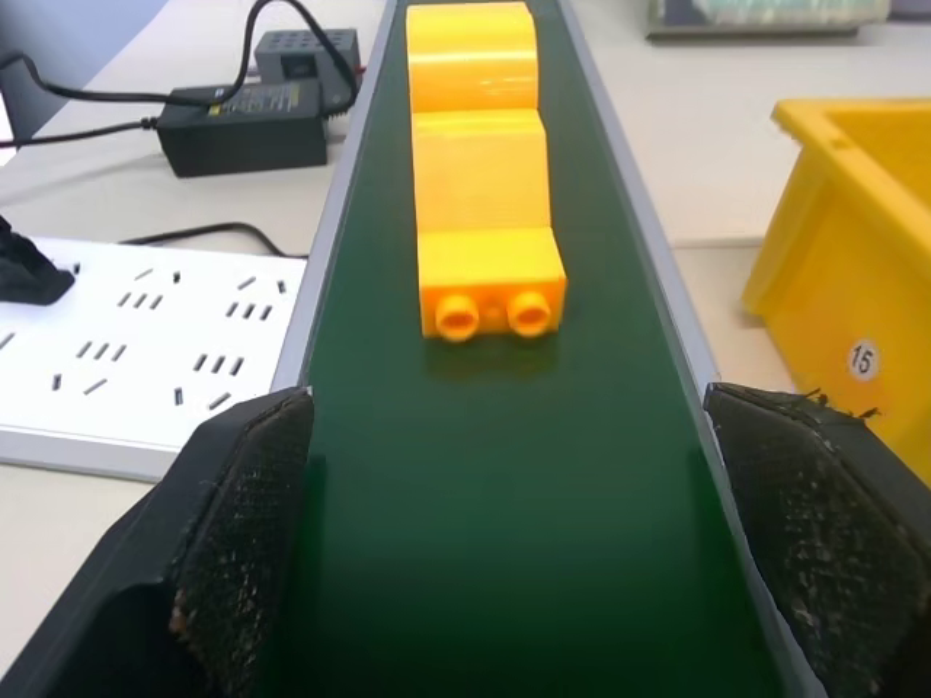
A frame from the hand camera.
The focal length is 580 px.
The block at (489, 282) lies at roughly 0.12 meters from the camera.
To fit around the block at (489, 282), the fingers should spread 0.03 meters.
